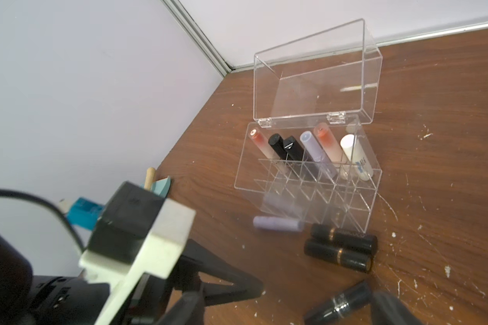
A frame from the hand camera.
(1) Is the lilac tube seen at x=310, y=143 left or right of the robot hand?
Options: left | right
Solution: right
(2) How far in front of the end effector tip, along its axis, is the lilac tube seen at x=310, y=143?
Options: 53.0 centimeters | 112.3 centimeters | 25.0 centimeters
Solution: 25.0 centimeters
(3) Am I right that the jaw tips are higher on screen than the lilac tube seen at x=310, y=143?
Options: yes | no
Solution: no
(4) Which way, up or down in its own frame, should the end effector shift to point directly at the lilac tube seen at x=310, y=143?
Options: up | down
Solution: down
